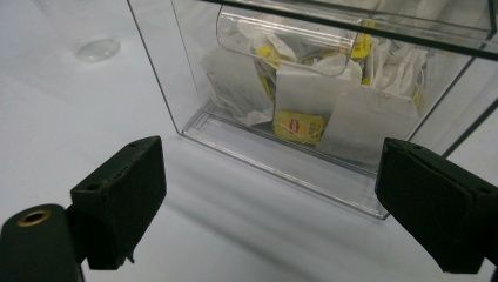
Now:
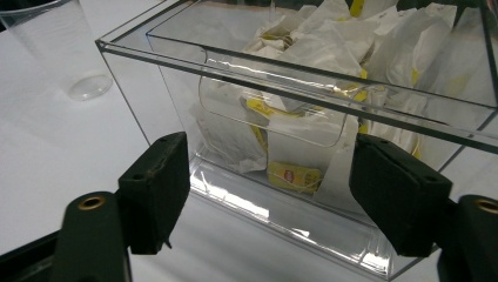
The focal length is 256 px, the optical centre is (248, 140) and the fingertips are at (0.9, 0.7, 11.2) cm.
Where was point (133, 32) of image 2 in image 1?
out of view
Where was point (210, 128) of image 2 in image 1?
[220, 81]
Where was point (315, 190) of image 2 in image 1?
[318, 141]
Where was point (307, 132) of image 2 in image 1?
[313, 78]
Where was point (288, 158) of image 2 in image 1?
[294, 105]
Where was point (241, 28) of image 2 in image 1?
out of view
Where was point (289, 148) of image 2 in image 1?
[296, 95]
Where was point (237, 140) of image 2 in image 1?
[246, 91]
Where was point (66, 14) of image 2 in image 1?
out of view
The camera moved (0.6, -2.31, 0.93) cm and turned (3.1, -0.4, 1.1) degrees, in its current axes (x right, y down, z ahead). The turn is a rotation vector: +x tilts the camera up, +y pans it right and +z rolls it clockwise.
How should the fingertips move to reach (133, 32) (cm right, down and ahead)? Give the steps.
In image 1: out of view, so can't triangulate
Depth ≈ 12.0 cm
Right of the camera = (x - centre x) * depth / focal length = (133 - 248) * 12.0 / 256 = -5.4 cm
Down from the camera = (y - centre y) * depth / focal length = (32 - 140) * 12.0 / 256 = -5.1 cm
Offset = (right, down, depth) - fingertips = (-5.4, -5.1, 12.0) - (0.9, 0.7, 11.2) = (-6.3, -5.8, 0.8) cm
Between the fingers? no
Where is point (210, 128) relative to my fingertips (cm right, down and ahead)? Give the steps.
In image 1: (220, 81)
Lens distortion: small
With the camera's turn undone = (220, 81) rotated by (-3.1, 0.4, -1.1) degrees = (221, 96)
Shift in y = 96 - 128 = -32 px
Pixels from centre = 96 - 140 = -44 px
Depth = (focal length * move down - pixels from centre * move ahead) / shift = (256 * (-2.31) - (-44) * 0.93) / (-32) = (-591.36 - (-40.92)) / (-32) = -550.44 / (-32) = 17.2 cm
Right of the camera = (x - centre x) * depth / focal length = (210 - 248) * 17.2 / 256 = -2.6 cm
Down from the camera = (y - centre y) * depth / focal length = (128 - 140) * 17.2 / 256 = -0.8 cm
Offset = (right, down, depth) - fingertips = (-2.6, -0.8, 17.2) - (0.9, 0.7, 11.2) = (-3.5, -1.5, 6.0) cm
Between the fingers? no
